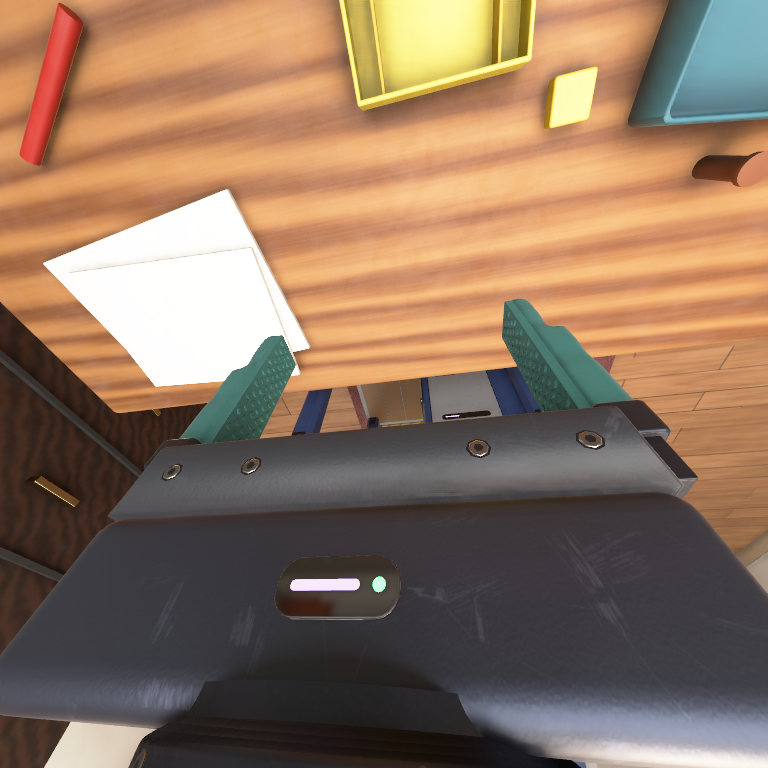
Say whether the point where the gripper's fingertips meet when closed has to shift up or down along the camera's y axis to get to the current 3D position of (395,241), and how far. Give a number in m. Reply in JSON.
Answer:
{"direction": "up", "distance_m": 0.154}

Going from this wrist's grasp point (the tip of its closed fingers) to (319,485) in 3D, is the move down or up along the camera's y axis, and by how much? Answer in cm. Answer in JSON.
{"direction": "down", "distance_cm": 4.5}

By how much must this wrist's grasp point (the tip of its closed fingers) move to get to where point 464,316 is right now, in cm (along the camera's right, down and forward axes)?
(11.4, -7.3, 27.3)

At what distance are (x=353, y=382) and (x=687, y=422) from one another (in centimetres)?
196.8

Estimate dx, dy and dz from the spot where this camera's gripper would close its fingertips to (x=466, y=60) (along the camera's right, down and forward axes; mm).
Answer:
(71, -267, 112)

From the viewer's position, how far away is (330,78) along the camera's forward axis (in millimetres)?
280

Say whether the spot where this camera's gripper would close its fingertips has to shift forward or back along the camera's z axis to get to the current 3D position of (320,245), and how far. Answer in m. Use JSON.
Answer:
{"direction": "forward", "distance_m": 0.223}

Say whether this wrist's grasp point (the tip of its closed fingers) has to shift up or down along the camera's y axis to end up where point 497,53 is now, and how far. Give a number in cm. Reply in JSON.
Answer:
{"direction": "up", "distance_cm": 25.4}

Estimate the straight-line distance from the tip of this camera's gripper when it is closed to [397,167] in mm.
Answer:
272

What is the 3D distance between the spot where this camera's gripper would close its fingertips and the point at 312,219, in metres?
0.285

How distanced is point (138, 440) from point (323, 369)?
0.906m

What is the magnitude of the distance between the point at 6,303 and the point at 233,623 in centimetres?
70.8

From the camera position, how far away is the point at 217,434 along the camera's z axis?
9.9cm

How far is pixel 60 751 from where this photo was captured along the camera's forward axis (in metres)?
1.326

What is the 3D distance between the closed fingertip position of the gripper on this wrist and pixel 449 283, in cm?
28.2

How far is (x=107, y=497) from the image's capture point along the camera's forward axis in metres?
0.877

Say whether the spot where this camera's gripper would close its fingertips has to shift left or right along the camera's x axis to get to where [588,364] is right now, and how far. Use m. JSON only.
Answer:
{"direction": "right", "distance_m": 0.060}

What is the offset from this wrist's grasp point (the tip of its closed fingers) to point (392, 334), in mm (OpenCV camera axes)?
(10, -51, 298)

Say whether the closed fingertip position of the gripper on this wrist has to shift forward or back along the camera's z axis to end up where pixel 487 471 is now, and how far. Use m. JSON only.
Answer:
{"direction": "back", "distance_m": 0.096}

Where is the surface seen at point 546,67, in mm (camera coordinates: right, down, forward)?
(150, -292, 268)
